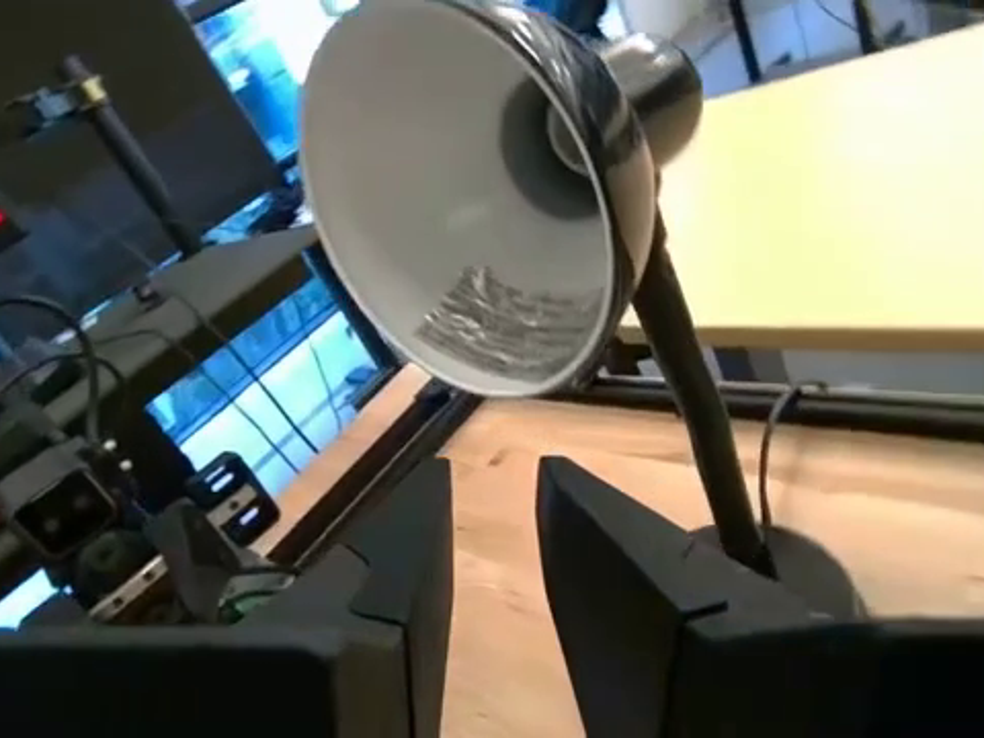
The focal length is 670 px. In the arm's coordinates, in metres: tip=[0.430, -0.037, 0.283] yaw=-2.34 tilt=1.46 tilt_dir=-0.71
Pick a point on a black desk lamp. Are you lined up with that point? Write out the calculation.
Black desk lamp: pixel (517, 214)
Going straight down, the gripper lands: below the image
Error right in the image ≈ 0.019 m
Error up in the image ≈ 0.155 m
Image right, in the arm's axes = (cos(yaw), sin(yaw)) = (cos(-2.34), sin(-2.34)) = (-0.696, -0.718)
Image up, in the arm's axes = (-sin(yaw), cos(yaw)) = (0.718, -0.696)
Move = error right × image right + error up × image up = 0.019 × (-0.696, -0.718) + 0.155 × (0.718, -0.696) = (0.098, -0.122) m
Goal = tip + move = (0.430, -0.037) + (0.098, -0.122) = (0.528, -0.159) m
Length of the move = √(0.098² + (-0.122)²) = 0.156 m
Lined up (within 0.02 m)? 0.156 ≥ 0.02, so no
